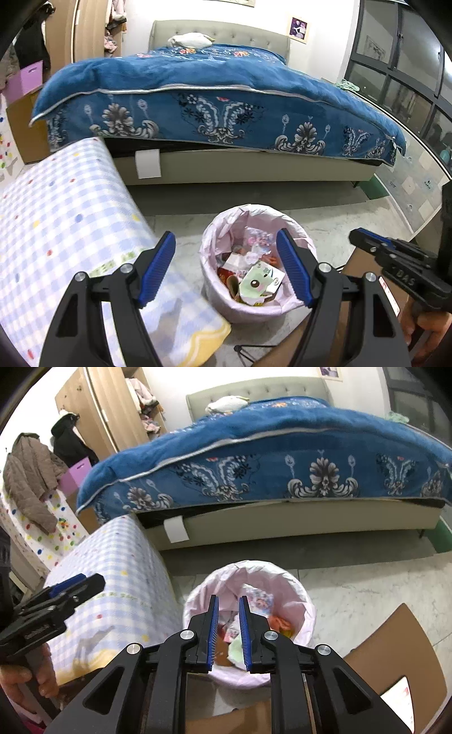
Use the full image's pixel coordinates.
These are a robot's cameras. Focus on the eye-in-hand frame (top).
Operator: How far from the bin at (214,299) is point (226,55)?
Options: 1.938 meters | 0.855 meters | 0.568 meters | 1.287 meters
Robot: 1.938 meters
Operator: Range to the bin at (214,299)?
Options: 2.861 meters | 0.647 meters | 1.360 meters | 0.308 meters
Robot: 0.308 meters
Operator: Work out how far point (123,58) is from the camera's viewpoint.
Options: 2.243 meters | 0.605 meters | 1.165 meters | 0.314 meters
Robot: 0.314 meters
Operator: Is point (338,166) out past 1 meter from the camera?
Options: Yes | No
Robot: No
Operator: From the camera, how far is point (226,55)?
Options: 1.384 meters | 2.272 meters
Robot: 1.384 meters
